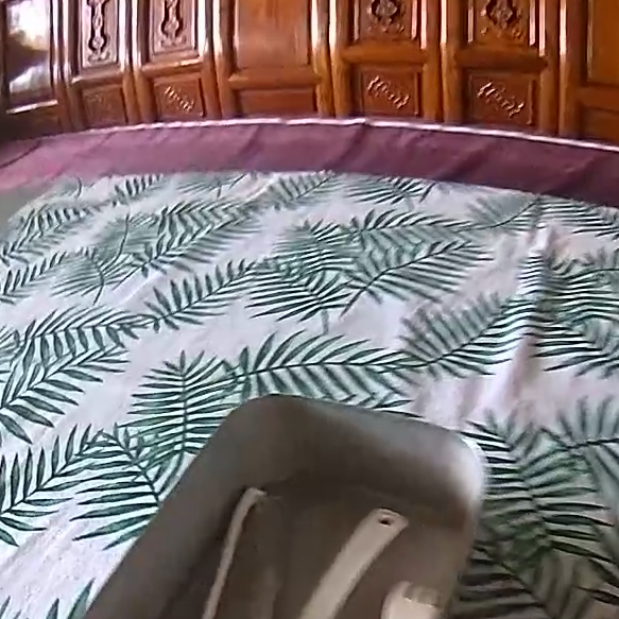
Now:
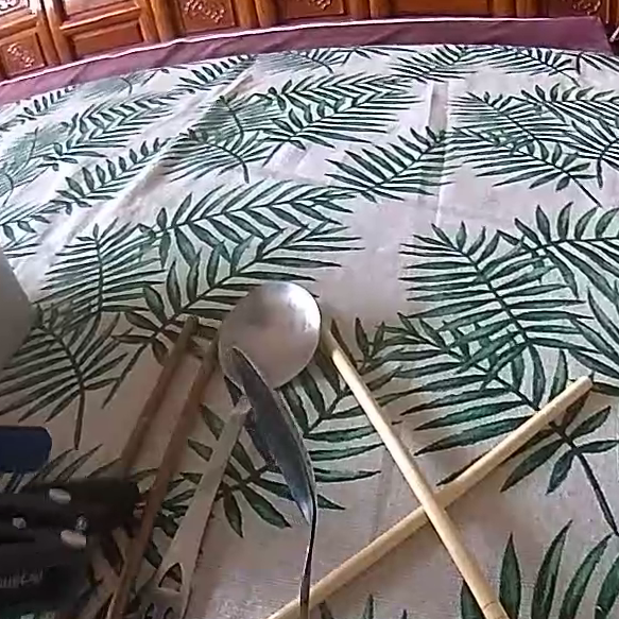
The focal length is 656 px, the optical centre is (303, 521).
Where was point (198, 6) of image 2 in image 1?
[382, 87]
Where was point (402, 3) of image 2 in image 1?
[591, 126]
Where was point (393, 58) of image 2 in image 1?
out of view
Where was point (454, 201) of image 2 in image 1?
out of view
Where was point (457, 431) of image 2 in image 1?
out of view
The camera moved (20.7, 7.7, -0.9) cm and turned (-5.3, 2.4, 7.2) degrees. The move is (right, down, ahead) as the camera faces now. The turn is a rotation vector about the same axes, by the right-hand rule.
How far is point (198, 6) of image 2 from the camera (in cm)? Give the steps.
Same point in image 1: (382, 87)
Lens distortion: too large to triangulate
Depth ≈ 99.4 cm
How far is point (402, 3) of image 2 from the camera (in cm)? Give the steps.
Same point in image 1: (591, 126)
Lens distortion: too large to triangulate
Depth ≈ 90.1 cm
